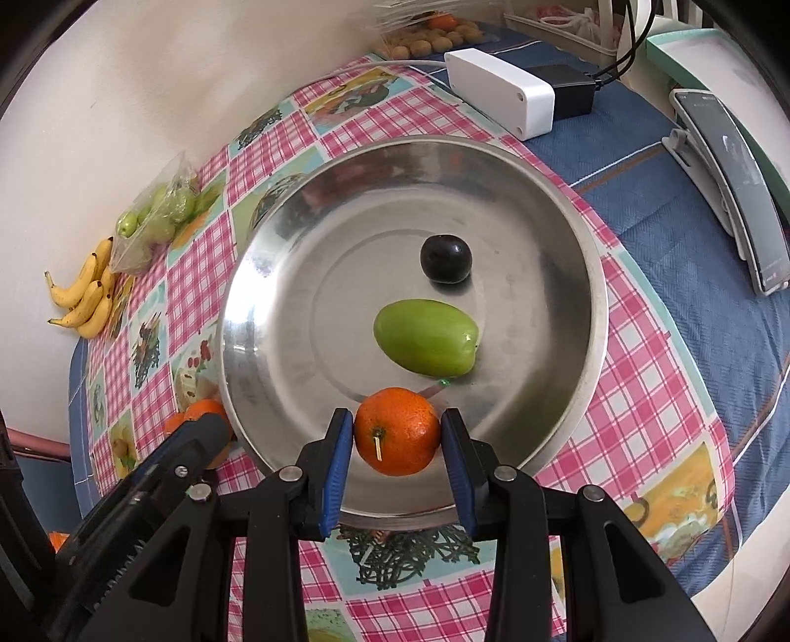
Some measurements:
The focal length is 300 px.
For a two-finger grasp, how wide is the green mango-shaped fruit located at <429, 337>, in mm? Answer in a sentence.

The real width of the green mango-shaped fruit located at <429, 337> is roughly 35mm.

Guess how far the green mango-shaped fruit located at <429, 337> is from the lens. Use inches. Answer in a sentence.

The camera sees the green mango-shaped fruit located at <429, 337> at a depth of 5.2in.

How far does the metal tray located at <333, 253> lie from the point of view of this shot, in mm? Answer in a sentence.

From the lens, the metal tray located at <333, 253> is about 203mm away.

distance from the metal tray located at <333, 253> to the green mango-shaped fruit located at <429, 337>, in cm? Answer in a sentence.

The distance of the metal tray located at <333, 253> from the green mango-shaped fruit located at <429, 337> is about 10.9cm.

